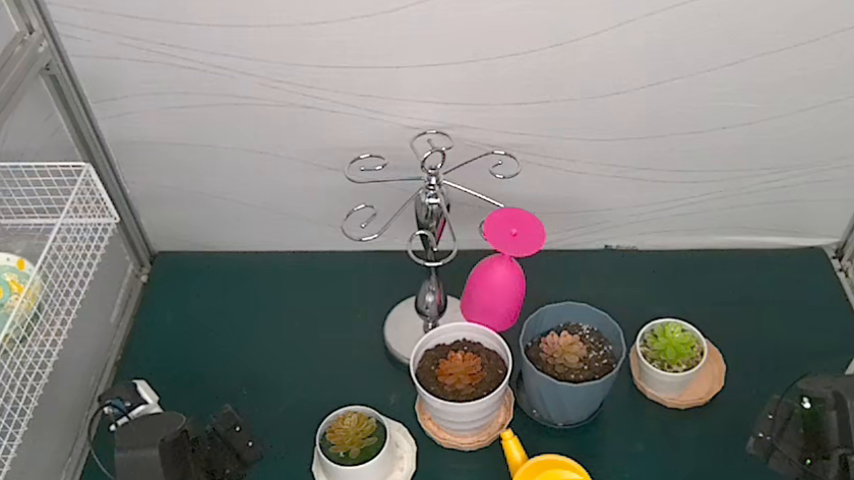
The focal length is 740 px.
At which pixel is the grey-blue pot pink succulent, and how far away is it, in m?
(568, 353), 0.980 m
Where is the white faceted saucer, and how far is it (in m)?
(403, 469), 0.981 m
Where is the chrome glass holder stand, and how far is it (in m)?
(433, 242), 0.952 m
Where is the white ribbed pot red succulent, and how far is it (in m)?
(462, 369), 0.958 m
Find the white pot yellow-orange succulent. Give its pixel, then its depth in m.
(355, 443), 0.921 m
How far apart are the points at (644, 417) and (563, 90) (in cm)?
47.4
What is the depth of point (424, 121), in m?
1.108
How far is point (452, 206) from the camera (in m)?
0.923
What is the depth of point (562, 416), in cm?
100.4
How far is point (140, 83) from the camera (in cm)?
102.3
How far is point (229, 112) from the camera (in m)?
1.060
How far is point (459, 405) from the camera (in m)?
0.929
